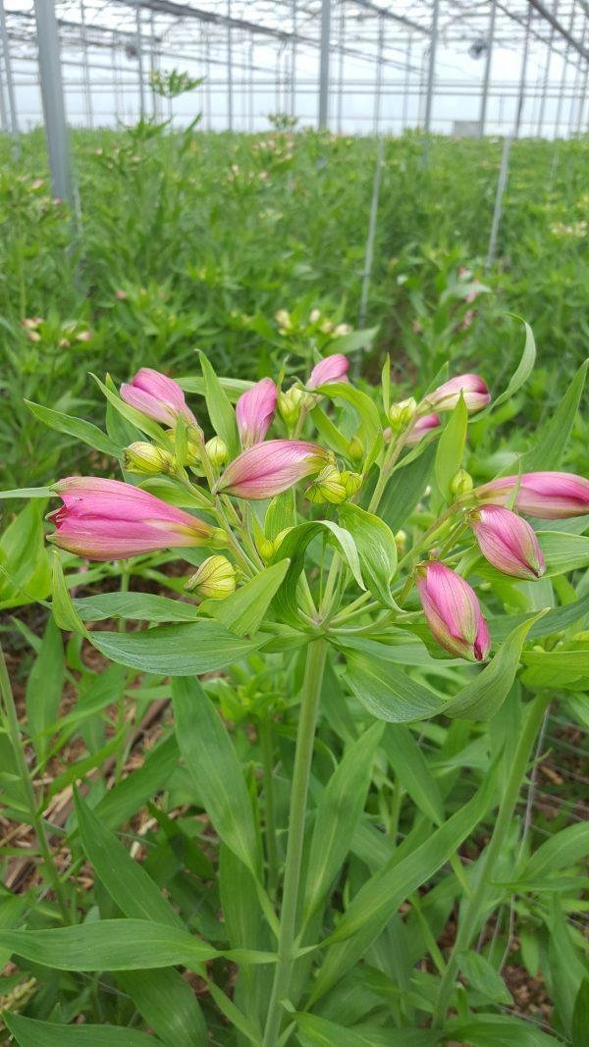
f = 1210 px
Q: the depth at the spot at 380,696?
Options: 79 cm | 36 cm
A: 36 cm
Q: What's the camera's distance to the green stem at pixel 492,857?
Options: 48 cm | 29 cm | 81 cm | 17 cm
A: 48 cm
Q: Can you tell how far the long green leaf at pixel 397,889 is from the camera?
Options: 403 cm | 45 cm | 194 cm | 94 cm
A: 45 cm
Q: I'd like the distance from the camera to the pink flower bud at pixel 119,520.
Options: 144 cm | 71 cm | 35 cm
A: 35 cm
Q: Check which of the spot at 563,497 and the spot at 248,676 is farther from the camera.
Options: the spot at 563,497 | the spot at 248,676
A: the spot at 248,676
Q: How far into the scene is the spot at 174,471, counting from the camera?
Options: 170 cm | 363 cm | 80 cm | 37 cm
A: 37 cm
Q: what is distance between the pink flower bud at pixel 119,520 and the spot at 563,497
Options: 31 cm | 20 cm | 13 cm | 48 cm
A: 13 cm
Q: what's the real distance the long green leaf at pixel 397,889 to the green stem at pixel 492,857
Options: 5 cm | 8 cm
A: 5 cm
